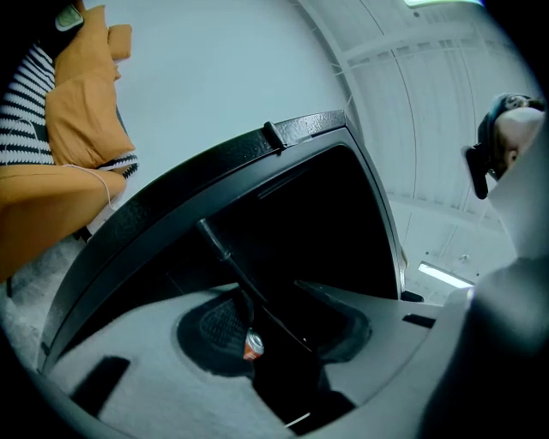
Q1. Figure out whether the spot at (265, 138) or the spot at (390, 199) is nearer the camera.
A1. The spot at (265, 138) is closer.

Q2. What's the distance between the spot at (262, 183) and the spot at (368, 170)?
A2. roughly 5 in

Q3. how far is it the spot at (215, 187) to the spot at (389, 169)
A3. Just about 86 in.

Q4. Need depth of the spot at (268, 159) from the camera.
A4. 3 in or so.

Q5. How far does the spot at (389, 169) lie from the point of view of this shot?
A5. I'd say 54 in.

